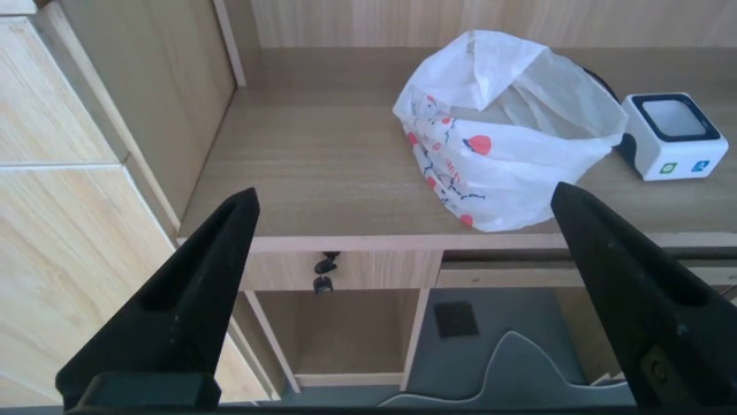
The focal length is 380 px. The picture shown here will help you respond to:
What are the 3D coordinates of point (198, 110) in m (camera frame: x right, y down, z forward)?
(-0.222, -0.142, 0.489)

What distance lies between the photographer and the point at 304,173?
1.631 feet

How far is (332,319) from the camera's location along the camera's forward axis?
3.139 feet

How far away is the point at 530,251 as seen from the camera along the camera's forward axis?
509 millimetres

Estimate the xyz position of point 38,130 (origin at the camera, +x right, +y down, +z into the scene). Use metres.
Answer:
(-0.282, -0.076, 0.320)

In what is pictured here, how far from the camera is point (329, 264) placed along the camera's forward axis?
0.472 metres

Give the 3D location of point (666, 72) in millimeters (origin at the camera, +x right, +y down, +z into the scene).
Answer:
(538, -270, 688)

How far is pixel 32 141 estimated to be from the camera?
327 mm

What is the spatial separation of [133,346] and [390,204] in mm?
400

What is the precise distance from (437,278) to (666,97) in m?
0.396

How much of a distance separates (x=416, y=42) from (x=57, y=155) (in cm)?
58.3

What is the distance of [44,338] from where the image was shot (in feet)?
1.996

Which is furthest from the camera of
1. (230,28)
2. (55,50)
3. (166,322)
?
(230,28)

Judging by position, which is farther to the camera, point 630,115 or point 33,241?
point 630,115

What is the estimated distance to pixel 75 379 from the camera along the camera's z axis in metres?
0.069

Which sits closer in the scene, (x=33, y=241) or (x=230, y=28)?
(x=33, y=241)

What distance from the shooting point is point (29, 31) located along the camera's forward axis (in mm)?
259

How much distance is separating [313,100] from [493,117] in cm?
27.9

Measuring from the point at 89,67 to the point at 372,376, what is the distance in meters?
0.818

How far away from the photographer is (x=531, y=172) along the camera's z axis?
1.290 feet

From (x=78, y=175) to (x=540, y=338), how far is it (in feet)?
3.685

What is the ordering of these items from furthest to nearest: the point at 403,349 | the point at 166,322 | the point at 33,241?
1. the point at 403,349
2. the point at 33,241
3. the point at 166,322
